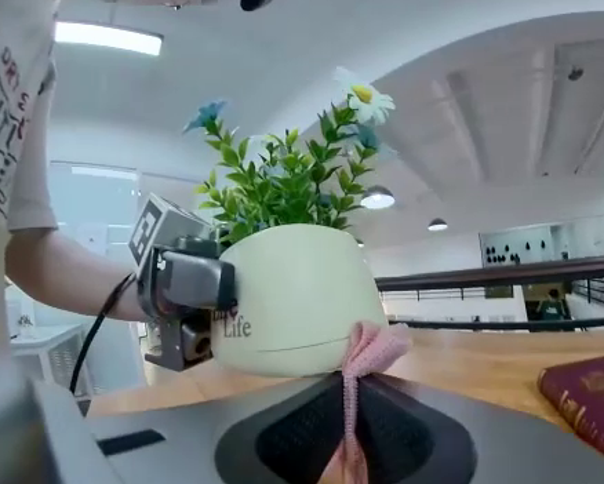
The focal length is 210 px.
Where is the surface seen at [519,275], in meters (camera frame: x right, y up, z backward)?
(0.743, -0.090, -0.475)

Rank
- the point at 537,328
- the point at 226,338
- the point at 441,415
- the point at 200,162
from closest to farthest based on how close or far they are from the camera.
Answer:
the point at 441,415, the point at 226,338, the point at 537,328, the point at 200,162

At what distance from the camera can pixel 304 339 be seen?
8.9 centimetres

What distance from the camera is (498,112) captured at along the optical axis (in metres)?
2.213

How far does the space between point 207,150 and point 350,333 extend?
10.197 feet

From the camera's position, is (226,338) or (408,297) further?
(408,297)

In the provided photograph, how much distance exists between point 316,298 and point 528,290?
5.727 m

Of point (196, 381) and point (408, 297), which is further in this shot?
point (408, 297)

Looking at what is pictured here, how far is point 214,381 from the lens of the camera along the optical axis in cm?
45.1

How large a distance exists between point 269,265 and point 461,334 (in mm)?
749

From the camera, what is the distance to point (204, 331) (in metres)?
0.175

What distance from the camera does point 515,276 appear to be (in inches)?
19.16

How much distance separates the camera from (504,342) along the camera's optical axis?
0.371 m

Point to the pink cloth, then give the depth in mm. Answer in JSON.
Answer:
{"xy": [350, 395], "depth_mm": 85}

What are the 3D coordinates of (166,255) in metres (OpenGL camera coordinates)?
(-0.094, -0.007, -0.139)

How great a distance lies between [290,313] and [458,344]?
64.3 cm

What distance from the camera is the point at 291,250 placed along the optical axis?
0.107 metres

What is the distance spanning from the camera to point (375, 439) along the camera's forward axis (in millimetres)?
66
